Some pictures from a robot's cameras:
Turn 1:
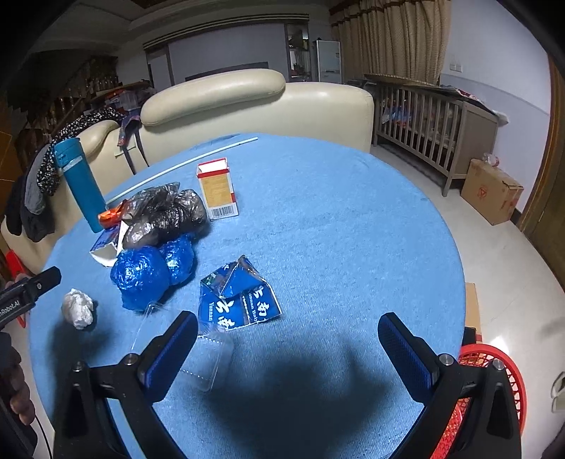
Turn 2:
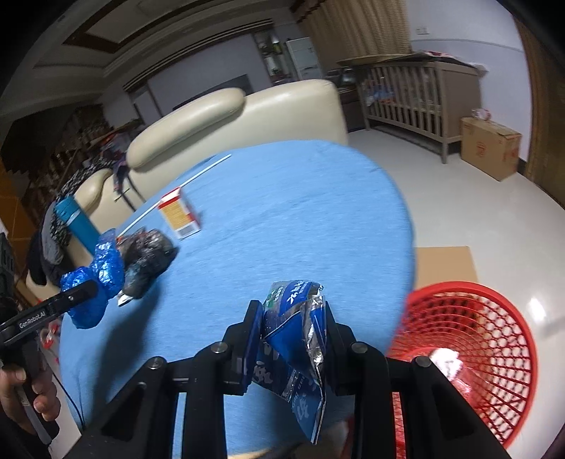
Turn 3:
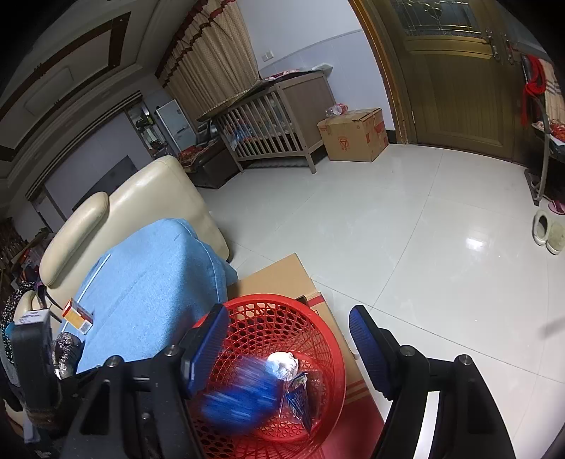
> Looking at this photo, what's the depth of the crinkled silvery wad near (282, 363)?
around 291 mm
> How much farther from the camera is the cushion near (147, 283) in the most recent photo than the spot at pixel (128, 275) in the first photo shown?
183 mm
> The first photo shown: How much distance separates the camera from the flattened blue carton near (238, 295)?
around 204 mm
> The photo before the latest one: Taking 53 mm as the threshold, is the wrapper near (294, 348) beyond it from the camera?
yes
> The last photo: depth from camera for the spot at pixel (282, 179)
around 1960 mm
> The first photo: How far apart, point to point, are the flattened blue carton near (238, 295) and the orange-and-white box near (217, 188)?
around 157 mm
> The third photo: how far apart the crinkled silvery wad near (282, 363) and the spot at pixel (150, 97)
around 5351 mm
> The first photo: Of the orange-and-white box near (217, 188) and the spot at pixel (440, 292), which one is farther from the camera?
the orange-and-white box near (217, 188)
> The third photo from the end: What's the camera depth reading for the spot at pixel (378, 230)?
around 274 mm
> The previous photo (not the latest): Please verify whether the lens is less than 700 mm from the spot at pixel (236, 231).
yes
